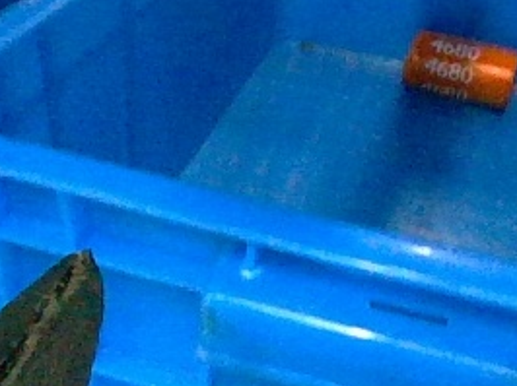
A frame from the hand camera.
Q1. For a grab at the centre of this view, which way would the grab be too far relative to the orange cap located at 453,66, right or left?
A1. left

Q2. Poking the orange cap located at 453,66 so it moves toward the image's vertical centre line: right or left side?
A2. right

